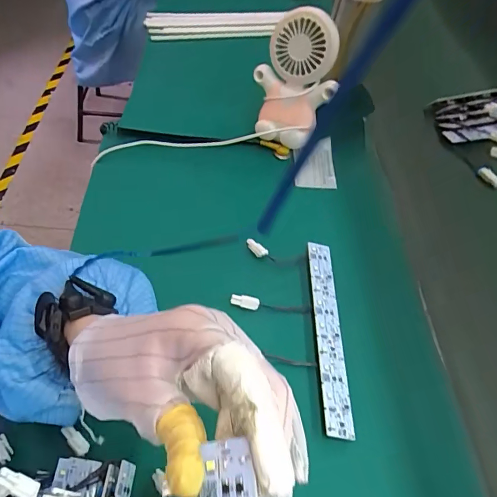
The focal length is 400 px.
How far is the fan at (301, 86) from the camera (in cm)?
49.6
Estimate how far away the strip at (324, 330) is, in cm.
38.2
